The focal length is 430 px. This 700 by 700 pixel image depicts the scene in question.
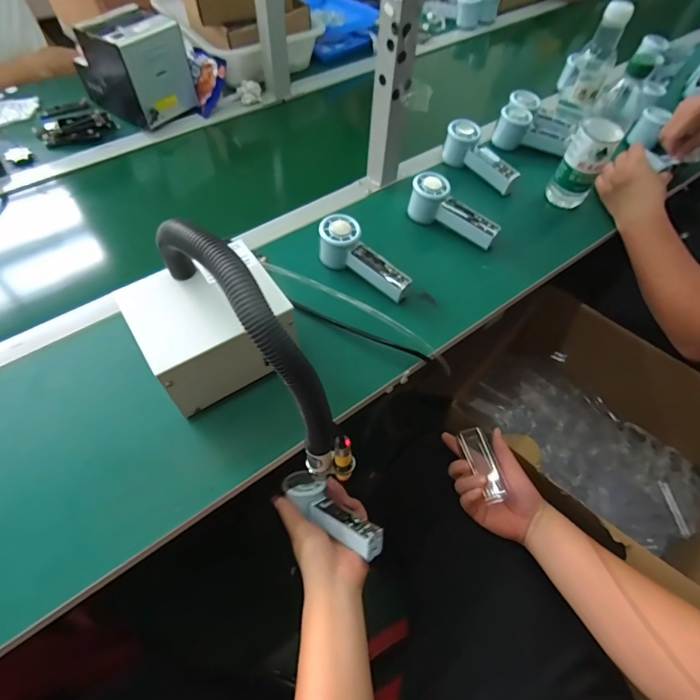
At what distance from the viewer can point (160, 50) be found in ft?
2.508

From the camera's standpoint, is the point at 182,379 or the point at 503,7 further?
the point at 503,7

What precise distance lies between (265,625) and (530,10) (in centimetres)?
172.0

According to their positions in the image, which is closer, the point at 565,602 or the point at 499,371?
the point at 565,602

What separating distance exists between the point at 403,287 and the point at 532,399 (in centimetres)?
54.6

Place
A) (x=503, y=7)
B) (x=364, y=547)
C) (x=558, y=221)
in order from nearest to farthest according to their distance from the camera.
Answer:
(x=364, y=547), (x=558, y=221), (x=503, y=7)

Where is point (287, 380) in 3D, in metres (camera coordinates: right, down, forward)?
(-0.055, 0.027, 0.377)

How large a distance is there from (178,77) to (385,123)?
0.440 meters

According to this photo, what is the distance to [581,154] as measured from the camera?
0.677 metres

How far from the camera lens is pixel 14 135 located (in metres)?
0.788

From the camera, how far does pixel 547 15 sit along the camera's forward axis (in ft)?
4.509

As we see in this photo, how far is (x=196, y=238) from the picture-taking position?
1.246ft

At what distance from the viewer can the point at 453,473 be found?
616 mm

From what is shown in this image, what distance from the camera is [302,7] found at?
3.045ft

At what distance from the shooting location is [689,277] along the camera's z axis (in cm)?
67.5

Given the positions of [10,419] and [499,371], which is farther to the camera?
[499,371]

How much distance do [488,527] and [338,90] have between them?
3.184 ft

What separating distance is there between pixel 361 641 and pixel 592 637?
0.890ft

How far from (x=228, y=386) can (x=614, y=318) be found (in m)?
0.783

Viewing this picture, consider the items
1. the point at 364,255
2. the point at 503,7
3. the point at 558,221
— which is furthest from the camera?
the point at 503,7

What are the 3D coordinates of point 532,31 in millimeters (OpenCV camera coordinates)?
(598, -1041, 1417)

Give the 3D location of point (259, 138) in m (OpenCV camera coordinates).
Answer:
(-0.212, -0.493, 1.012)

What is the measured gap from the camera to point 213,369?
1.671 ft
